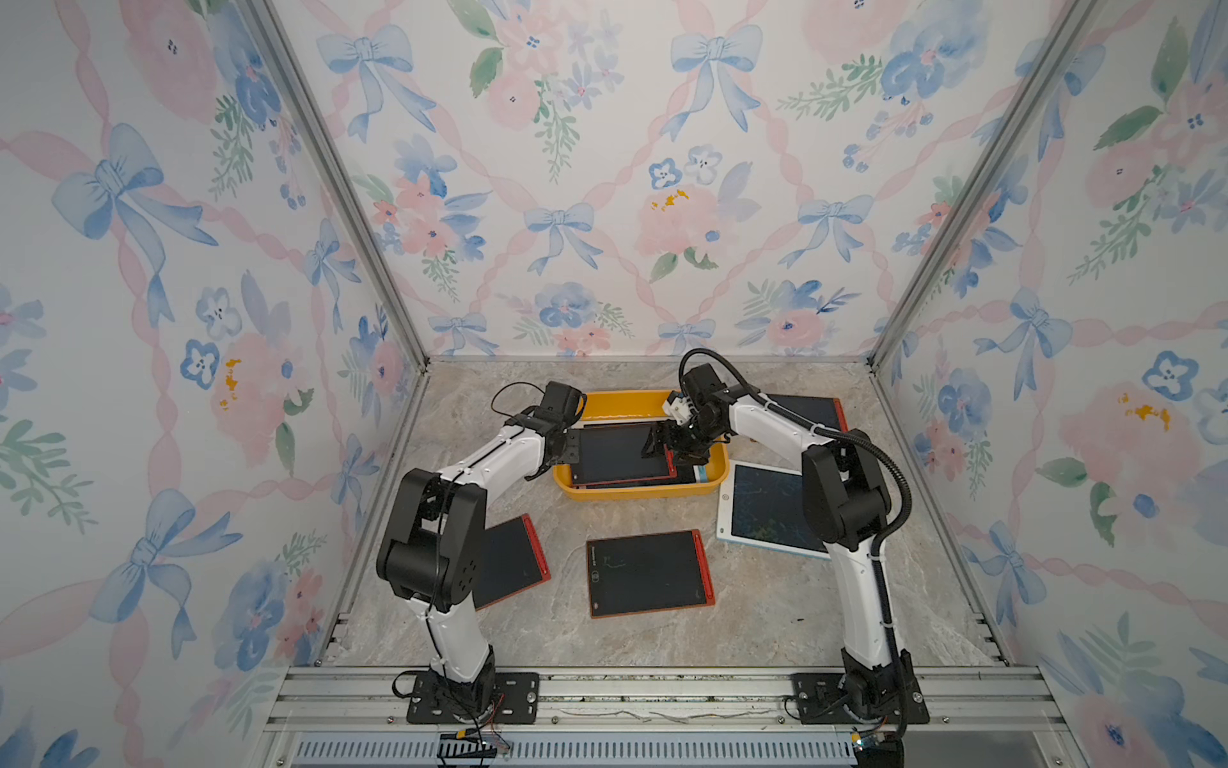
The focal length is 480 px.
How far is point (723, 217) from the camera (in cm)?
97.6
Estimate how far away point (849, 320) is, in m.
1.175
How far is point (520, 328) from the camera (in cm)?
119.5
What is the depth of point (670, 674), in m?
0.788
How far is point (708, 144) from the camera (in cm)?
86.9
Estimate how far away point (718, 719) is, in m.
0.742
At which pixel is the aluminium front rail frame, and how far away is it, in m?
(586, 719), 0.744 m
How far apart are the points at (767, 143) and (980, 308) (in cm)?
52.0
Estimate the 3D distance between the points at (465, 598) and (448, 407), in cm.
69.5
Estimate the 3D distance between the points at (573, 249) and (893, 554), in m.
0.887
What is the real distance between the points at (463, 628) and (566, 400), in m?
0.358
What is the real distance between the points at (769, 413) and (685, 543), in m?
0.349
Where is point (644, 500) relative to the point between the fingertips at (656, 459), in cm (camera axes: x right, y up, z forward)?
-2.6, -8.2, -2.0
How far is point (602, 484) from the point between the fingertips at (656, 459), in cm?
12.3
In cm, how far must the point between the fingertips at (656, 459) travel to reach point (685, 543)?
17.8
